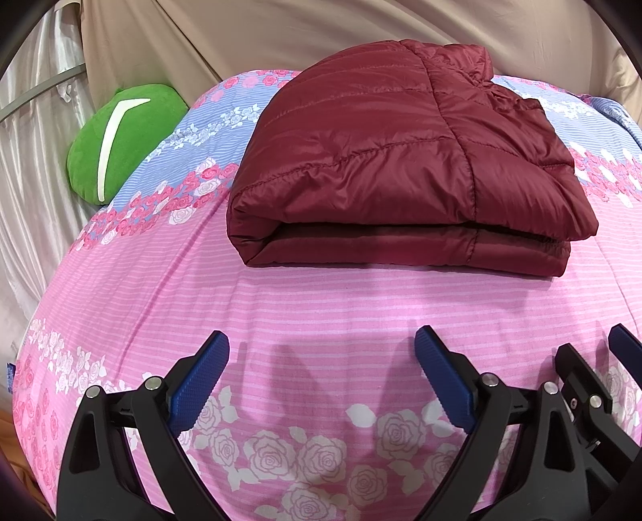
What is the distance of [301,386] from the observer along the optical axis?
11.2 centimetres

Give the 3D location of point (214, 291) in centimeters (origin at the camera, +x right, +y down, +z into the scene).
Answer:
(-7.6, 2.2, 16.5)

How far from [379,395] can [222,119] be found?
19.94 inches

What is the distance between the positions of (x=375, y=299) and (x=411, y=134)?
0.093m

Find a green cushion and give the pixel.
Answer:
(120,140)

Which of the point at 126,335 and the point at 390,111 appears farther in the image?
the point at 126,335

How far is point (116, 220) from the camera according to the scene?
1.117ft

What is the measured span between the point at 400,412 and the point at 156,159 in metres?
0.581

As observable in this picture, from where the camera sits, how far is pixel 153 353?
0.453 feet

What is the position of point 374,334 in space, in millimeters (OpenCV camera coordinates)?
(28, 38, 122)

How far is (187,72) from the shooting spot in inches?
16.25

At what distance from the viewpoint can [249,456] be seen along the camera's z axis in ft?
0.298

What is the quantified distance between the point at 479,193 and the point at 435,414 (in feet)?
0.355

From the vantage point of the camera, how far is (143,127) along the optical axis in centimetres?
40.9

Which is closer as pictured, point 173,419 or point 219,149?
point 173,419

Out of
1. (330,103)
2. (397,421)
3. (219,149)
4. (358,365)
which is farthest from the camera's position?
(219,149)

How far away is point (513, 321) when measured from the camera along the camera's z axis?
102mm

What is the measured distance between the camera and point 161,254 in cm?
21.5

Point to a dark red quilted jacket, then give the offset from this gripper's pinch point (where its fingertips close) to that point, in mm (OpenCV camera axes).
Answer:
[401,168], offset (40, -80, -21)

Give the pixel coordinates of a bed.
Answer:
(321, 304)
